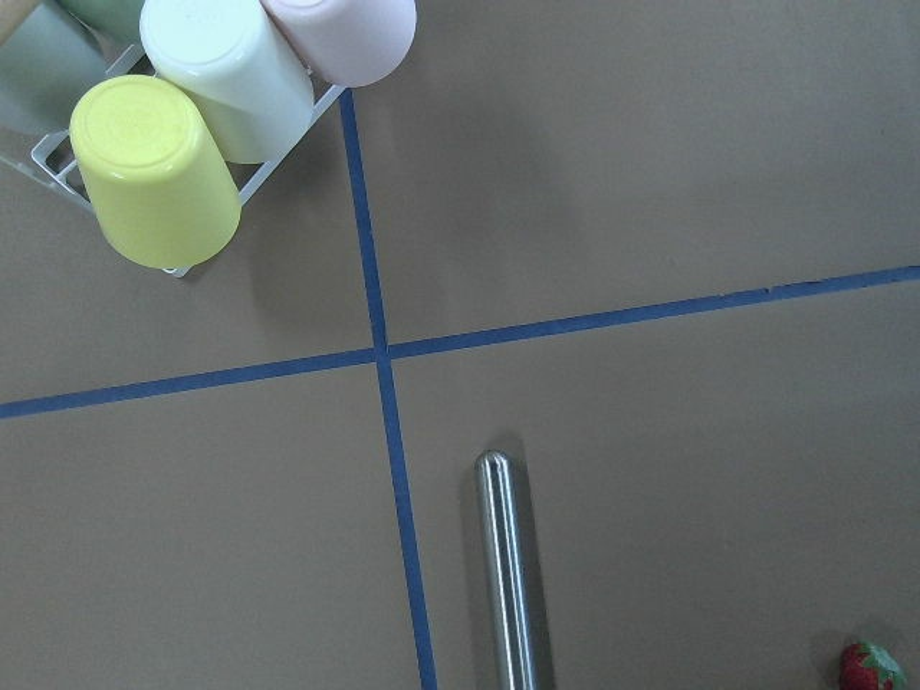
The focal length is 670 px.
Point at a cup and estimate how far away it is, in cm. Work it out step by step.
Location: (222, 51)
Endpoints: (190, 95), (279, 34)
Size in pixels = √((279 - 190)² + (95 - 34)²) = 108 px
Physical size ≈ 5.3 cm
Distance = focal length × physical size / size in pixels = 670 × 5.3 / 108 = 32.9 cm
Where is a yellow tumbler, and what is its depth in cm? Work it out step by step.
Location: (161, 190)
Endpoints: (110, 79), (194, 263)
Size in pixels = √((194 - 110)² + (263 - 79)²) = 202 px
Physical size ≈ 9.9 cm
Distance = focal length × physical size / size in pixels = 670 × 9.9 / 202 = 32.8 cm
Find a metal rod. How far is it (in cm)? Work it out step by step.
Location: (493, 467)
Endpoints: (487, 573), (523, 569)
Size in pixels = √((523 - 487)² + (573 - 569)²) = 36 px
Physical size ≈ 2.3 cm
Distance = focal length × physical size / size in pixels = 670 × 2.3 / 36 = 42.8 cm
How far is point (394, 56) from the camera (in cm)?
37.8
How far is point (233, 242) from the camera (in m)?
0.454
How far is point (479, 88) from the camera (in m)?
0.467
